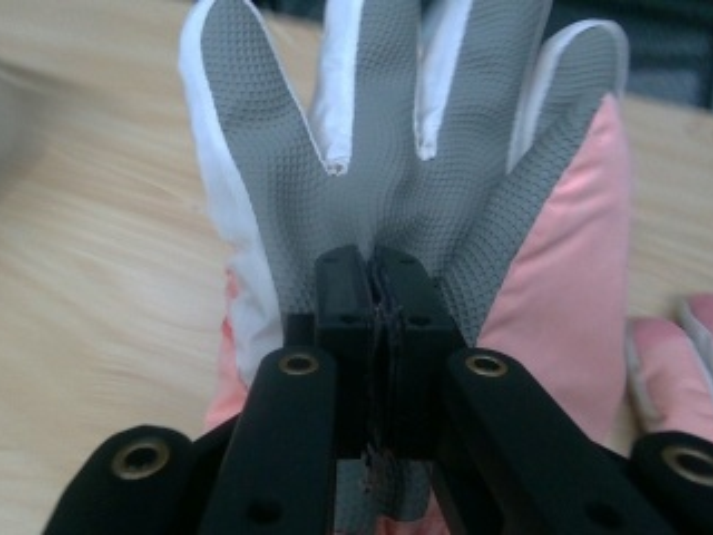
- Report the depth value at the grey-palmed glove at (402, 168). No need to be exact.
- The range from the camera to the grey-palmed glove at (402, 168) is 138 mm.
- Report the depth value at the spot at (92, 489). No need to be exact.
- The range from the camera to the spot at (92, 489) is 50 mm.
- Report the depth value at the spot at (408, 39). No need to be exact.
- The range from the camera to the spot at (408, 39) is 146 mm.
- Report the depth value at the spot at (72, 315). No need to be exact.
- The range from the camera to the spot at (72, 315) is 237 mm.
